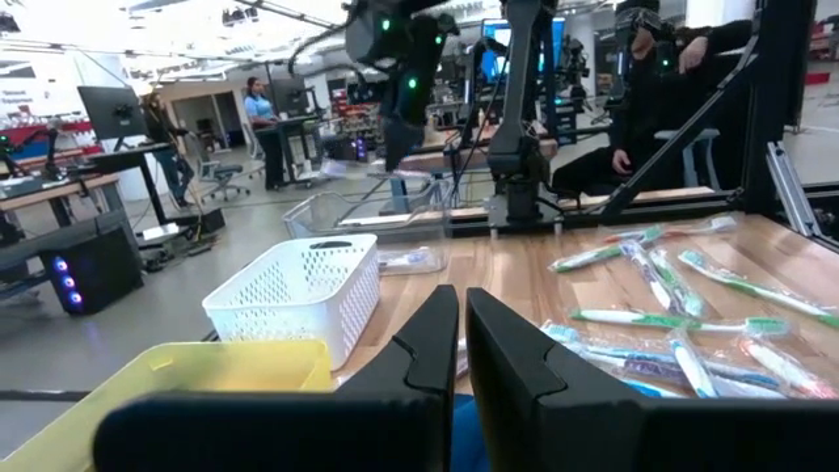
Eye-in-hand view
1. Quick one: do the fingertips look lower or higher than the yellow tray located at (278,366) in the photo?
higher
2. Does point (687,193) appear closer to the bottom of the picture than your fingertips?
no
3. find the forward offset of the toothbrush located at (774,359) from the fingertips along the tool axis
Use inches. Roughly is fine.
8 in
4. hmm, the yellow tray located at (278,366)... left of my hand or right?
left
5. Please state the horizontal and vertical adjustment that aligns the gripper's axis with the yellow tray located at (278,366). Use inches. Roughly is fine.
left: 6 in, then down: 7 in
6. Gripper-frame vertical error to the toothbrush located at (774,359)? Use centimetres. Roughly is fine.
down: 16 cm
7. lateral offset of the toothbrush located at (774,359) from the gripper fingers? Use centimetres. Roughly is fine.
right: 29 cm
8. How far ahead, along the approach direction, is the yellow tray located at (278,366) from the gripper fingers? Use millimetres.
231 mm
